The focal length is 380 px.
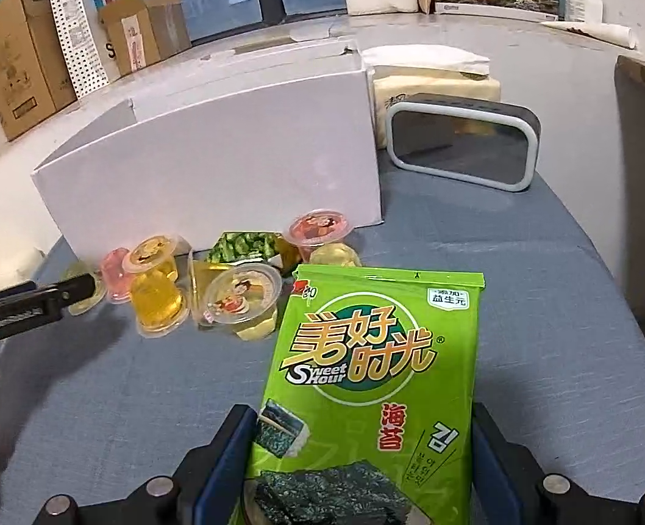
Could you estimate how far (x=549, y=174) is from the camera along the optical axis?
56.2cm

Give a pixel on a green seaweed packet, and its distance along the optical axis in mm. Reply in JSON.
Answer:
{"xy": [362, 441], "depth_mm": 96}

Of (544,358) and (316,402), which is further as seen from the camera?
(544,358)

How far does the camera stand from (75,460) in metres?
0.168

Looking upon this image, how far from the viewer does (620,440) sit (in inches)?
4.88

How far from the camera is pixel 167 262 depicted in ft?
0.846

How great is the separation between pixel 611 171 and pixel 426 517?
2.382 feet

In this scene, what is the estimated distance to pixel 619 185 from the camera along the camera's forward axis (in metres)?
0.549

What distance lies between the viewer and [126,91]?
0.516 metres

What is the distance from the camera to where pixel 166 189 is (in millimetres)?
261

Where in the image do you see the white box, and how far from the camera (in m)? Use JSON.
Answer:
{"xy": [215, 154], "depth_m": 0.245}

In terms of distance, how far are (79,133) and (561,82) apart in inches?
25.73

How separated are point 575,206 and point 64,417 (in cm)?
79.8

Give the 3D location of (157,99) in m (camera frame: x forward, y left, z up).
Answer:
(0.402, 0.205, 0.206)

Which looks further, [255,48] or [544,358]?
[255,48]

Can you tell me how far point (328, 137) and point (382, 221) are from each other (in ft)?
0.261

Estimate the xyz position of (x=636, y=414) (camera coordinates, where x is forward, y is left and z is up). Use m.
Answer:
(0.130, -0.162, -0.073)

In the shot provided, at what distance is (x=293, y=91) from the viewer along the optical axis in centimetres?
21.8

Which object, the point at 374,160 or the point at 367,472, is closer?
the point at 367,472
